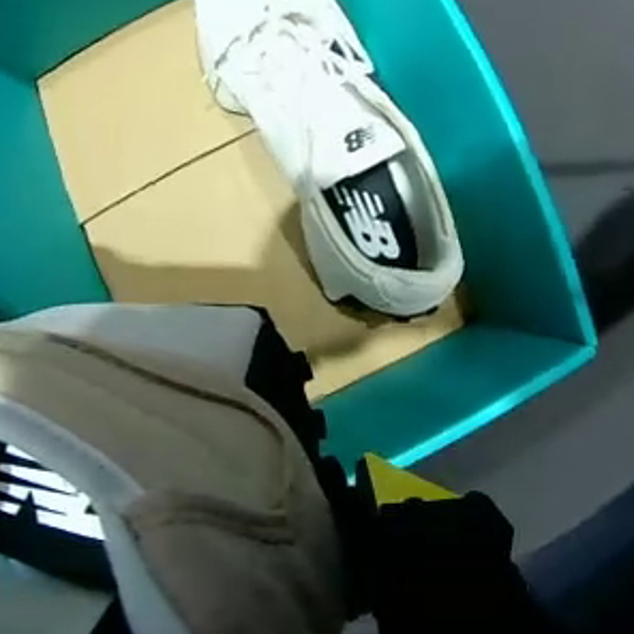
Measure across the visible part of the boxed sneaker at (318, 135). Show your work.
Physical span ≈ 7.4 cm
Endpoints: (275, 160), (388, 98)
Apparent span = √((388 - 275)² + (160 - 98)²) = 129 px
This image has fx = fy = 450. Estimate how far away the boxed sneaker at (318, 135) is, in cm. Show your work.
Distance from the camera = focal length · physical span / apparent span = 450 · 7.4 / 129 = 25.8 cm
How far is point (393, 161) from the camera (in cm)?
29.9
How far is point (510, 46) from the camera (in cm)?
34.5
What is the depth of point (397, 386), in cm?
31.3
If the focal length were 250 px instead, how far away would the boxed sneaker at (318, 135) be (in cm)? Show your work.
Distance from the camera = focal length · physical span / apparent span = 250 · 7.4 / 129 = 14.3 cm
